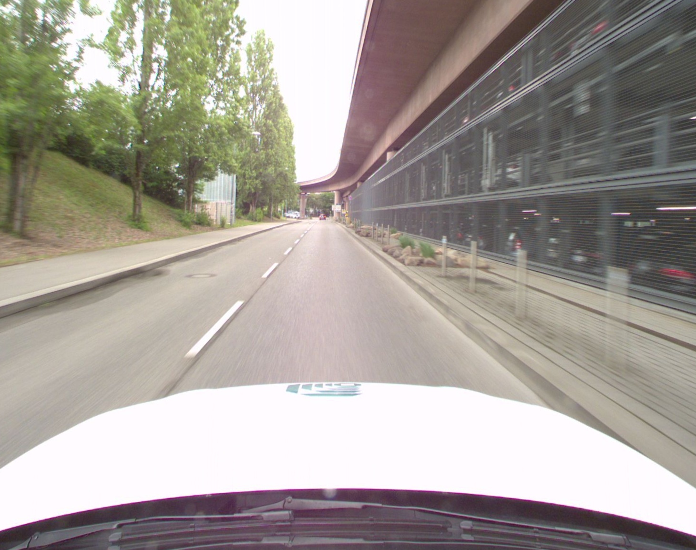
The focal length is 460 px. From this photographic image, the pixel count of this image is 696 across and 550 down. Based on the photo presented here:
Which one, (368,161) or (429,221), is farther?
(368,161)

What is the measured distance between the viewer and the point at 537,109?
1108 cm

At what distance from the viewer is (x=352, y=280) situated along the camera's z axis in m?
10.7

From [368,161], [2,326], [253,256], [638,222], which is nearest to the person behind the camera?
[2,326]

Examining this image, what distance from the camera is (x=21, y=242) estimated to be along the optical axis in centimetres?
1382

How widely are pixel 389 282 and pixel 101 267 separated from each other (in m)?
7.00

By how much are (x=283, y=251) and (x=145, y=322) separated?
39.4 ft

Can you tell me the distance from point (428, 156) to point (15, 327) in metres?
20.1

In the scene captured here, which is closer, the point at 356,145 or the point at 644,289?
the point at 644,289

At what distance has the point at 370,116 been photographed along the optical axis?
4113 cm

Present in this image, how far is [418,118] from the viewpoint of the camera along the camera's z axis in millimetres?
29581

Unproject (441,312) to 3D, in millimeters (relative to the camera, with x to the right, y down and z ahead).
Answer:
(1430, 547, 7496)

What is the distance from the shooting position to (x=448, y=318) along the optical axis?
704cm

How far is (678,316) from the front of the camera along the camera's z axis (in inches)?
273

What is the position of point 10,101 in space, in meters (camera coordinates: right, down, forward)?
(-9.81, -4.90, 12.22)

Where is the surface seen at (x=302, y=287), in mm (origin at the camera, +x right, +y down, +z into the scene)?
(-968, 241, 9695)

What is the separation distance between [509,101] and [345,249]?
887 centimetres

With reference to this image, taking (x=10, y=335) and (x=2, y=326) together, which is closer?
(x=10, y=335)

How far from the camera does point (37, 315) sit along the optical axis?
6.73m

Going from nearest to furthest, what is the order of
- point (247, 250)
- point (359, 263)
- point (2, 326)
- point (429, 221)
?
point (2, 326) < point (359, 263) < point (247, 250) < point (429, 221)

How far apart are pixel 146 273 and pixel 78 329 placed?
247 inches

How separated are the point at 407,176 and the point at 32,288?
79.3ft

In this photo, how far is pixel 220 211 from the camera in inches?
1714
